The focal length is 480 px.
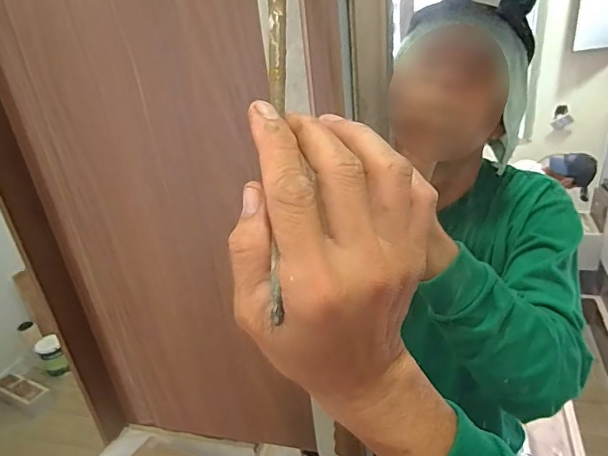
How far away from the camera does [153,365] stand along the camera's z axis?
1.476ft

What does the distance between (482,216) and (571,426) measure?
5.240 ft

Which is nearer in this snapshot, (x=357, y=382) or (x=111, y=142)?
(x=357, y=382)

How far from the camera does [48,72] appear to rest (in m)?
0.34

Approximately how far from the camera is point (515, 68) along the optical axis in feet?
2.04

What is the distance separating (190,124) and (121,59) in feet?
0.20

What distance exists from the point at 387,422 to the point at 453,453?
0.04 m

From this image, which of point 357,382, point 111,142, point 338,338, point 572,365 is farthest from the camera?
point 572,365

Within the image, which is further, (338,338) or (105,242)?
(105,242)

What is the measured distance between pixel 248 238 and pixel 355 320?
0.197 ft

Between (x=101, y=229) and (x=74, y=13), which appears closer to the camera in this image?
(x=74, y=13)

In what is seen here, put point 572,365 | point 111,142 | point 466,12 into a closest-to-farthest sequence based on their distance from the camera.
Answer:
point 111,142, point 572,365, point 466,12

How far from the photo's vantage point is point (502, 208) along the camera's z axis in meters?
0.65

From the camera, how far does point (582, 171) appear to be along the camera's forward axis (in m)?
2.49

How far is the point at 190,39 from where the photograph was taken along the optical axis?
308mm

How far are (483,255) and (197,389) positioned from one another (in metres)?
0.42

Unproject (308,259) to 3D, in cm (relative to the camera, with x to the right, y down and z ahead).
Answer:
(0.2, 1.4, 19.9)

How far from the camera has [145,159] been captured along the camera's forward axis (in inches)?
14.06

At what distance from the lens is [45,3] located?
0.33 meters

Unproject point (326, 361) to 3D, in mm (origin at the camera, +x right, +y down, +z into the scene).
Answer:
(11, 63, 220)

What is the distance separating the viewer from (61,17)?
1.068 ft

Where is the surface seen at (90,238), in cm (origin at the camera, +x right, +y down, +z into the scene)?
(-17.7, 1.0, 40.3)

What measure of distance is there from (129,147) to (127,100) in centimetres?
3.3
